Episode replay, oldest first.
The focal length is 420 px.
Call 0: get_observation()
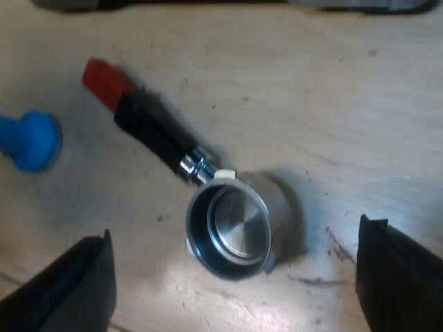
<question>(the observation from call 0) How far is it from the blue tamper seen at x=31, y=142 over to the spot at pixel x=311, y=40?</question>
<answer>23.6 cm.</answer>
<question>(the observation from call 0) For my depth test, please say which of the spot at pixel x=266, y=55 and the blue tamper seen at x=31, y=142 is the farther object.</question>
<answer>The blue tamper seen at x=31, y=142.</answer>
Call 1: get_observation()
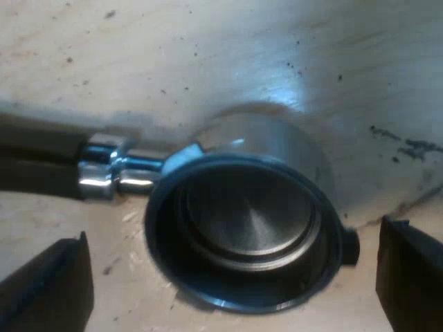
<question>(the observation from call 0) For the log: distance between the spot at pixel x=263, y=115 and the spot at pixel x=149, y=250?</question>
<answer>12.8 cm.</answer>
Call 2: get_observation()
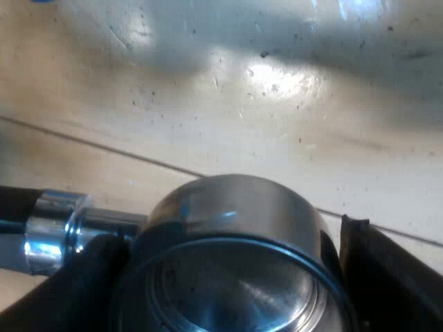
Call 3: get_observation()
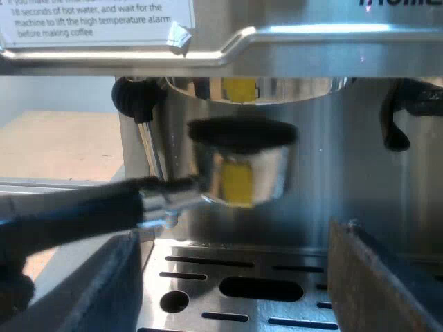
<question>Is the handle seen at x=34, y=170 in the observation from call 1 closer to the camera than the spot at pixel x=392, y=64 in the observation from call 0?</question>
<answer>Yes.</answer>
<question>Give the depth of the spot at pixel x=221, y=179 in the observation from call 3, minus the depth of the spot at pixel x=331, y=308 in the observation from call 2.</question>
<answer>10.0 cm.</answer>
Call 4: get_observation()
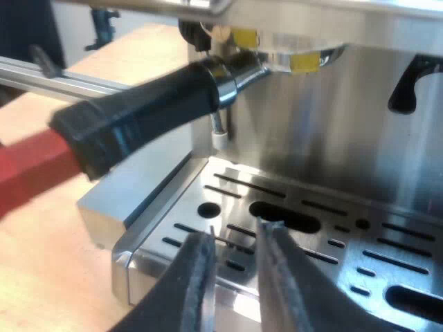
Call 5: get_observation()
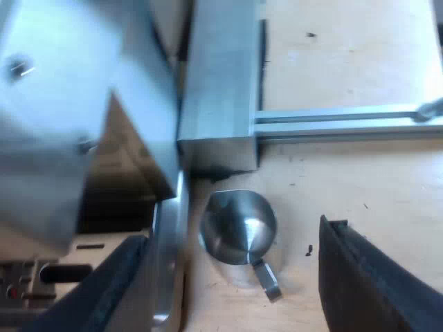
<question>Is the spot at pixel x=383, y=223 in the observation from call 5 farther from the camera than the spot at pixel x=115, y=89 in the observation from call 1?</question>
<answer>Yes.</answer>
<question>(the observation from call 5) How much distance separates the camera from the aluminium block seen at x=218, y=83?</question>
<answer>47.2 cm.</answer>
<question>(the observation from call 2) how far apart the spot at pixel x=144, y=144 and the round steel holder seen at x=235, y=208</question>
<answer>18.2 cm.</answer>
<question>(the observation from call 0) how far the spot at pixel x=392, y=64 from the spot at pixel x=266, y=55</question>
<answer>8.3 cm.</answer>
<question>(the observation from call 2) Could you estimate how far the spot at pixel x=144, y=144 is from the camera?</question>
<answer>27.3 cm.</answer>
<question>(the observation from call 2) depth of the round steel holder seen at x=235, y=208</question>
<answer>10.1 cm.</answer>
